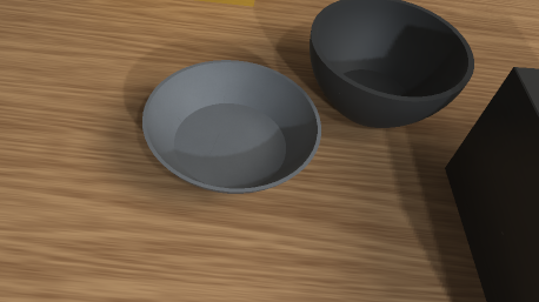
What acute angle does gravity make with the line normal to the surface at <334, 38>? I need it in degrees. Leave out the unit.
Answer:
65
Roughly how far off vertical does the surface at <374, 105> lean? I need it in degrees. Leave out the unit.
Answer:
9
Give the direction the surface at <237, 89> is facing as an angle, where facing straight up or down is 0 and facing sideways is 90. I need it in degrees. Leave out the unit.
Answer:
52
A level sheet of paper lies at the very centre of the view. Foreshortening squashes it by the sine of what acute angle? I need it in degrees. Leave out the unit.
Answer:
50
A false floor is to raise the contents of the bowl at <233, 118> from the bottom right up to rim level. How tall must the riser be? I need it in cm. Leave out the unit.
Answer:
2
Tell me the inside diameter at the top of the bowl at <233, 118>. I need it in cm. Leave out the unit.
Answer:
9
